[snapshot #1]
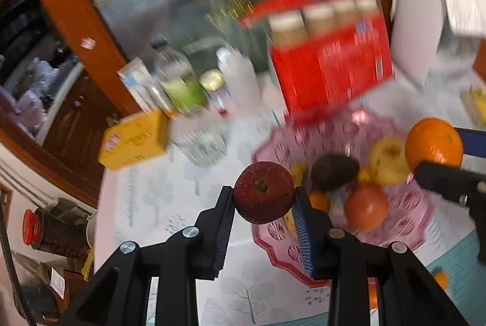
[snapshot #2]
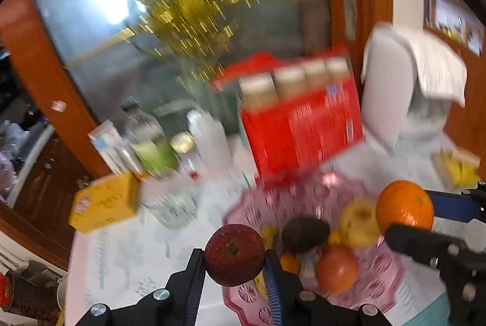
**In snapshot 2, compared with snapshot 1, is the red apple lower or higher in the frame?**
lower

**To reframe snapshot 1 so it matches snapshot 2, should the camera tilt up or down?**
up

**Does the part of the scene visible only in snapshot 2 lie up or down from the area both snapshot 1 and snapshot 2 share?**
up

